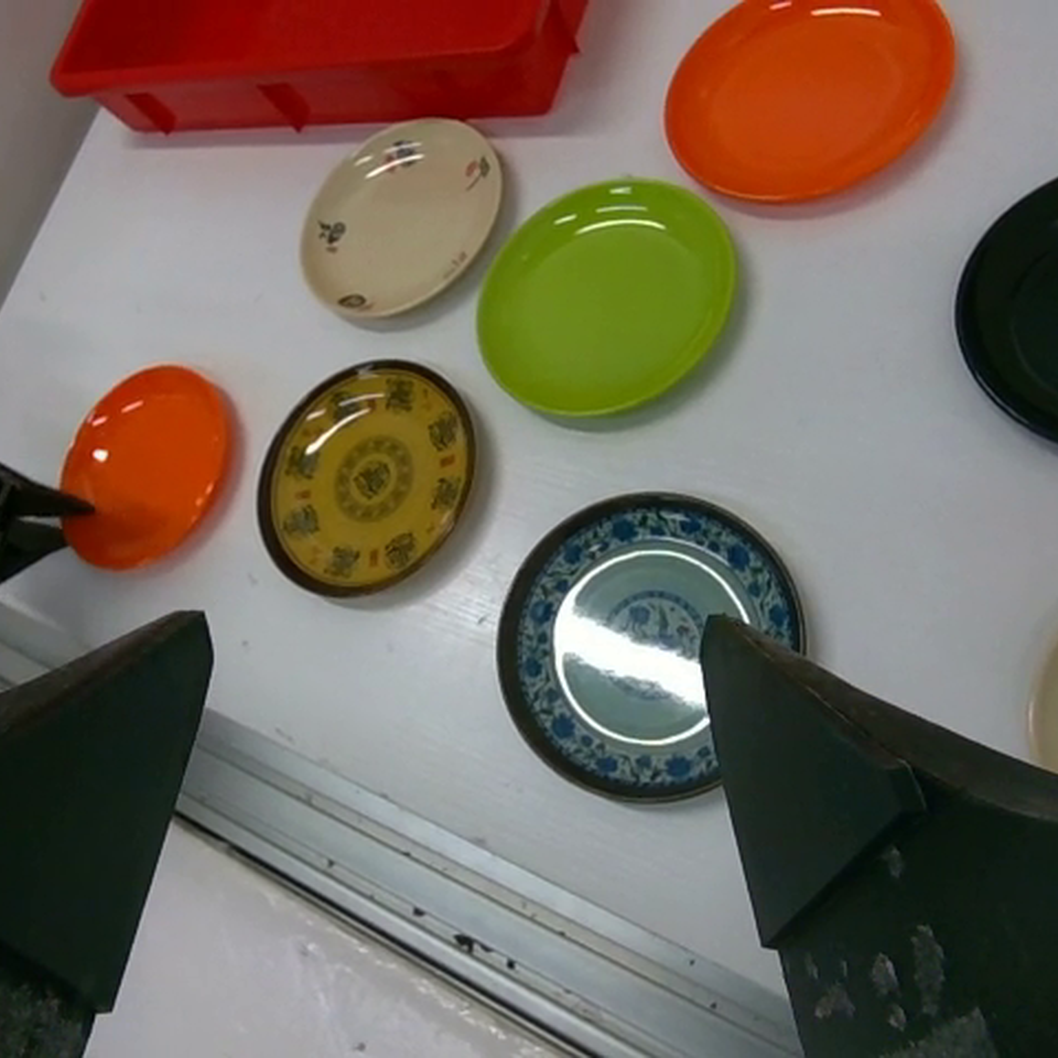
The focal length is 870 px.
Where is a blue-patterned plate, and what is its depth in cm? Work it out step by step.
Location: (613, 596)
Edge pixels: (558, 771), (723, 512)
Size in pixels = sqrt((723 - 558)^2 + (771 - 512)^2) = 307 px
Real size: about 14.9 cm
Depth = focal length * real size / size in pixels = 870 * 14.9 / 307 = 42.2 cm
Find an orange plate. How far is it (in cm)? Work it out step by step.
Location: (796, 98)
Edge pixels: (666, 101), (942, 101)
Size in pixels = 942 - 666 = 276 px
Real size: about 14.7 cm
Depth = focal length * real size / size in pixels = 870 * 14.7 / 276 = 46.3 cm
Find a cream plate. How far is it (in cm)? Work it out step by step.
Location: (404, 214)
Edge pixels: (314, 293), (488, 143)
Size in pixels = sqrt((488 - 314)^2 + (293 - 143)^2) = 230 px
Real size: about 15.1 cm
Depth = focal length * real size / size in pixels = 870 * 15.1 / 230 = 57.1 cm
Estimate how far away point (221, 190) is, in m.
0.672
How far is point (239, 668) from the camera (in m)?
0.530
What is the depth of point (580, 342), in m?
0.492
